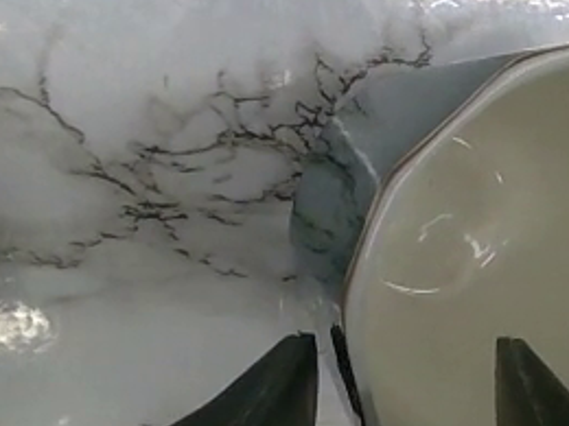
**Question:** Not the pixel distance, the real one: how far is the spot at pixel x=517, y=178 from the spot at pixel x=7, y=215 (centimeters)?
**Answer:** 12.3 cm

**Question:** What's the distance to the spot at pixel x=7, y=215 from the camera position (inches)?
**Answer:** 8.7 in

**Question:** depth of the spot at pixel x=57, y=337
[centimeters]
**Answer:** 22.8 cm

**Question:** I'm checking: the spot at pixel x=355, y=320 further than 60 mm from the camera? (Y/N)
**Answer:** Y

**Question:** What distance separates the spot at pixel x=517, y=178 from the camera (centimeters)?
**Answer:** 18.6 cm

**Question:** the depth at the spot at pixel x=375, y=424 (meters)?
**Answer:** 0.121 m

